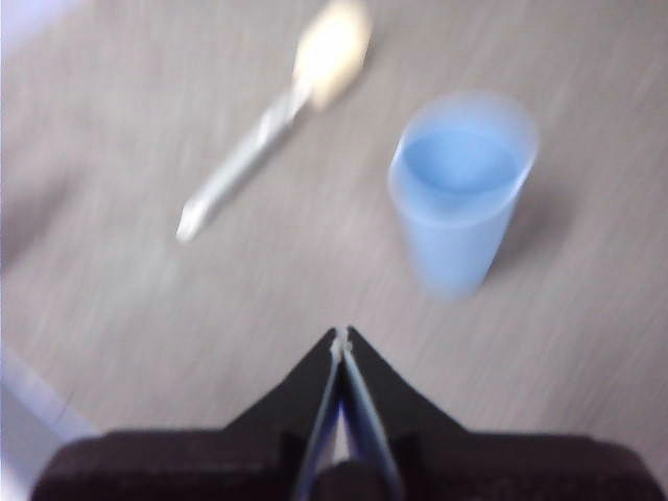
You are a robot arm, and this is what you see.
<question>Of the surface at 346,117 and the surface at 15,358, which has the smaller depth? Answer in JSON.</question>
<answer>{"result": "surface at 15,358"}</answer>
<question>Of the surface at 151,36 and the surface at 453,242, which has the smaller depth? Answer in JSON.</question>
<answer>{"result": "surface at 453,242"}</answer>
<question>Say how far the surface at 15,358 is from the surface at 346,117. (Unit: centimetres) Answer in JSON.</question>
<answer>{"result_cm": 38.8}</answer>
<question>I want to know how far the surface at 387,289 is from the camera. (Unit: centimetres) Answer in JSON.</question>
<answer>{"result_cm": 38.2}</answer>
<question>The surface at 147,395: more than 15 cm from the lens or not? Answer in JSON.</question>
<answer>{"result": true}</answer>
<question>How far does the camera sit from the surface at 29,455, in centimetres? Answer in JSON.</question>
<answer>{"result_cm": 34.8}</answer>
